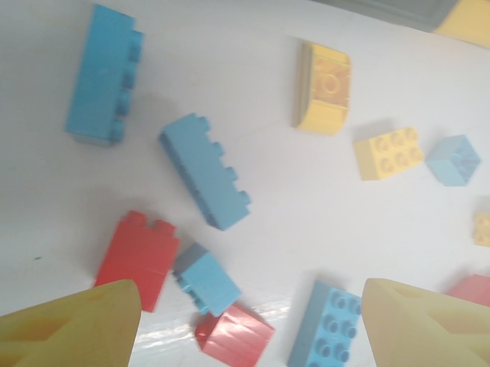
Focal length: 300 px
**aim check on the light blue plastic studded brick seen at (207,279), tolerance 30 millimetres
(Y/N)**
N

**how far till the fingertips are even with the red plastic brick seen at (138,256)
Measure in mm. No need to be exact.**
47

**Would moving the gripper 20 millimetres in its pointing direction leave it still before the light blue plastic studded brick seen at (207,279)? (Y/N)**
Y

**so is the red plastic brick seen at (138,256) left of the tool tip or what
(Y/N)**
Y

